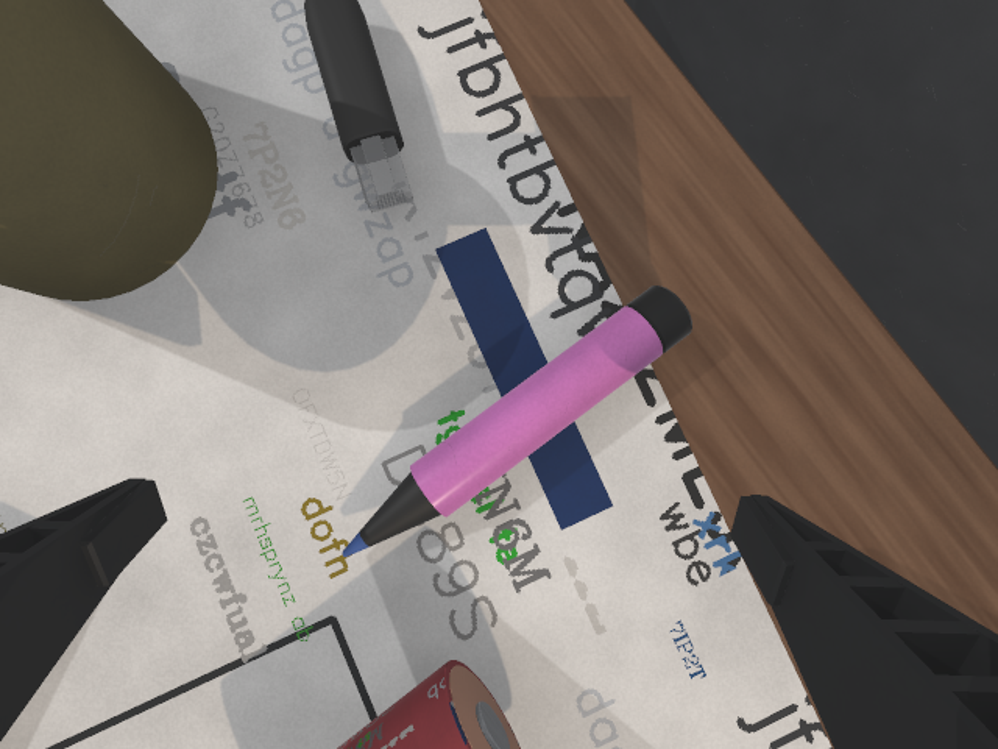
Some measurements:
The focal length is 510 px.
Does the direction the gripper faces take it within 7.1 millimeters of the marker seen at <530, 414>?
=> no
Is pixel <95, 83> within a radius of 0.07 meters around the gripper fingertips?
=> no
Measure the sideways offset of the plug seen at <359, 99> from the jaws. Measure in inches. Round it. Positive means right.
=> -1
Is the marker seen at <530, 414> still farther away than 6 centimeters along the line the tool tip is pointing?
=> no
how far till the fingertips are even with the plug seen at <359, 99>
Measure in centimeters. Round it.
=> 7
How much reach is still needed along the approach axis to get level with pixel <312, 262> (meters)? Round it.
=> 0.06
